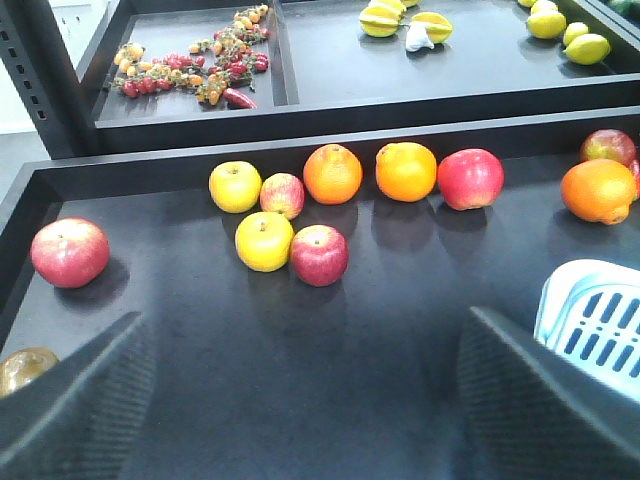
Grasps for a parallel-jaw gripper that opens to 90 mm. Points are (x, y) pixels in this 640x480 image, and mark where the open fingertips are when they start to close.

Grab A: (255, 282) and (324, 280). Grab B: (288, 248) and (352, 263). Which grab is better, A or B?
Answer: B

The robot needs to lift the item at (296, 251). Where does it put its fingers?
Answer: [[285, 259], [354, 257]]

